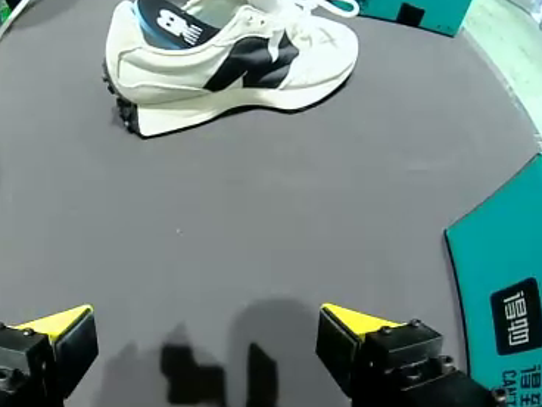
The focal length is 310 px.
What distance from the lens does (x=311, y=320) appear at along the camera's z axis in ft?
0.765

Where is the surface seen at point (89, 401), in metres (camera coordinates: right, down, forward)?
(-0.128, 0.154, 0.172)

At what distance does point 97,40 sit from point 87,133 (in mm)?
188

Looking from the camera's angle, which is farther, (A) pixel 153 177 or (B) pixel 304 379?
(A) pixel 153 177

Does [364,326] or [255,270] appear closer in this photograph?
[364,326]

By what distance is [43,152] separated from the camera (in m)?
0.260

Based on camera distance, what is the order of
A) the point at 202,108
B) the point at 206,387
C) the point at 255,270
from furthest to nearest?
the point at 202,108 > the point at 255,270 > the point at 206,387

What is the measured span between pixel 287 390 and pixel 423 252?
0.574 ft

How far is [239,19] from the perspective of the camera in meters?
0.225

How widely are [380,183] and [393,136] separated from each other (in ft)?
0.239

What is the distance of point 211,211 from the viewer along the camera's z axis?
0.857ft

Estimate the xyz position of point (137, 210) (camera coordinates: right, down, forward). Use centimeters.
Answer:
(-11.4, 0.6, 25.1)

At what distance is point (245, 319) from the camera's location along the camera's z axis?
0.741 feet

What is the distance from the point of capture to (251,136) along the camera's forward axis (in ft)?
0.998

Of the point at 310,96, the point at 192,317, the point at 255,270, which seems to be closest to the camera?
the point at 192,317

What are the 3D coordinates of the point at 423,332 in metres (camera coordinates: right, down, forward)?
(0.046, 0.037, 0.079)

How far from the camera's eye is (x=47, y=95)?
0.975ft

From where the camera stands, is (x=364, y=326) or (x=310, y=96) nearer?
(x=364, y=326)

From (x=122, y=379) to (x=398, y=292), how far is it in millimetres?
236

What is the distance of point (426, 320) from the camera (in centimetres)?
24.6

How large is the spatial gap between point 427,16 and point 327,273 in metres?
0.542

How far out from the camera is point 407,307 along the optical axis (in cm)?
24.9

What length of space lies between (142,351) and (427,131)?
38.6cm
